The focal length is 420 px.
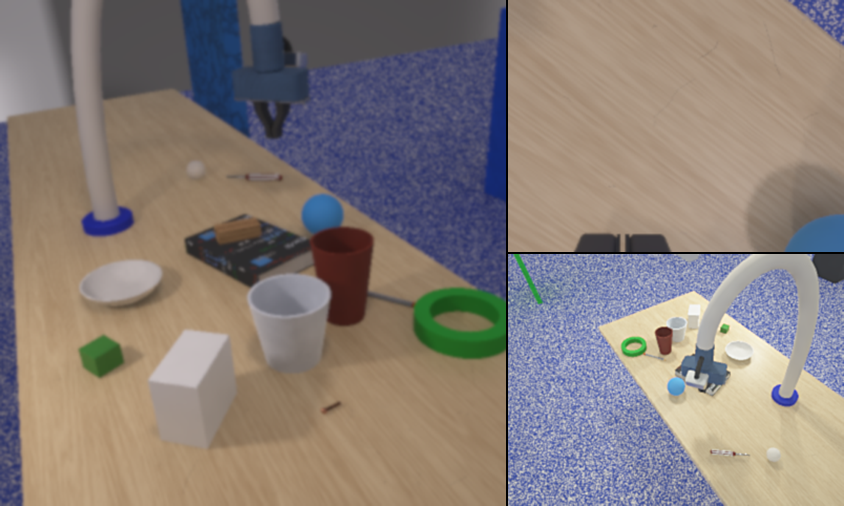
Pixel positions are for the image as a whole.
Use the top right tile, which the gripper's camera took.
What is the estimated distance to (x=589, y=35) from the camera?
0.730 feet

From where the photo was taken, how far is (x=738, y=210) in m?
0.253

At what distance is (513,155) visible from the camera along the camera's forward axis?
0.231 meters

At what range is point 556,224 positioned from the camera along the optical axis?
9.53 inches

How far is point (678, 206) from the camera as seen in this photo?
0.248 metres

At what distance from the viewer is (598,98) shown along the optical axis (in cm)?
23.0
